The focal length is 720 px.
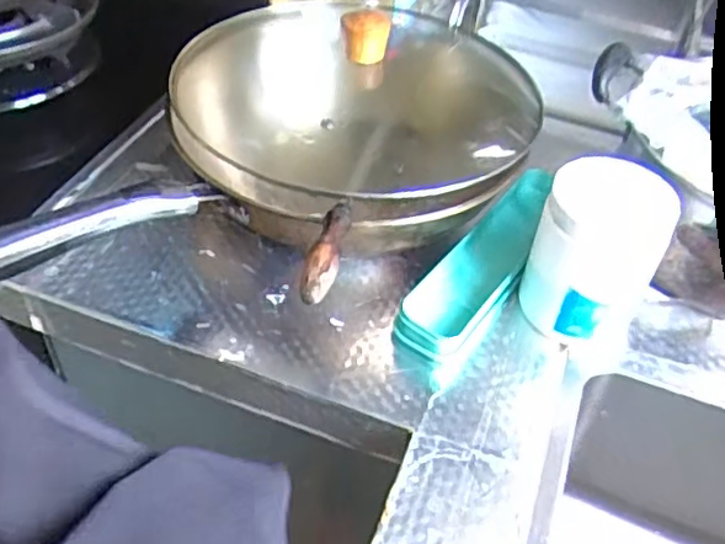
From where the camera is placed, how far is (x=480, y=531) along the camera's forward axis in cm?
45.9

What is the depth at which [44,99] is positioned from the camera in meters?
0.744

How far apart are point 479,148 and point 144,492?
53.1cm

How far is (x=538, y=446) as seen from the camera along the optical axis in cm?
50.8

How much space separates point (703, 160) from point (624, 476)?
296mm

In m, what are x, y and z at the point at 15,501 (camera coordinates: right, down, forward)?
(-0.099, 0.065, 0.206)

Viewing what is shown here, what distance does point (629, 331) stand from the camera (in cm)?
58.0

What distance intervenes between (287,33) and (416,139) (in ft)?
0.555

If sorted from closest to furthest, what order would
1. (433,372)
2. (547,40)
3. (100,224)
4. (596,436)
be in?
(100,224) < (433,372) < (596,436) < (547,40)

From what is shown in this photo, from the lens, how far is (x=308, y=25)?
0.718 metres

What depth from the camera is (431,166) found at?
0.669 meters

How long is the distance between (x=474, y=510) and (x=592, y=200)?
23.5 centimetres

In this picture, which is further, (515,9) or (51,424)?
(515,9)

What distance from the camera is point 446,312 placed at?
0.584 metres

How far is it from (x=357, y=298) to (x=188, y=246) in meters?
0.152

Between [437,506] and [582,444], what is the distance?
0.203m

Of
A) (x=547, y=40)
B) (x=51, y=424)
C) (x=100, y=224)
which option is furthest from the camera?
(x=547, y=40)

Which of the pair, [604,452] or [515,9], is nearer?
[604,452]

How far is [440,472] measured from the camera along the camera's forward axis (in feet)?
1.595

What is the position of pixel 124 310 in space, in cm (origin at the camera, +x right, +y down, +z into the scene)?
(-18.4, 3.0, 56.1)

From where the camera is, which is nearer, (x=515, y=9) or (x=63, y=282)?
(x=63, y=282)

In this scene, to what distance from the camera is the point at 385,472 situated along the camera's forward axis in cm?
53.5

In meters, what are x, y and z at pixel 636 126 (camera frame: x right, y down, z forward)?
(0.234, -0.124, 0.616)
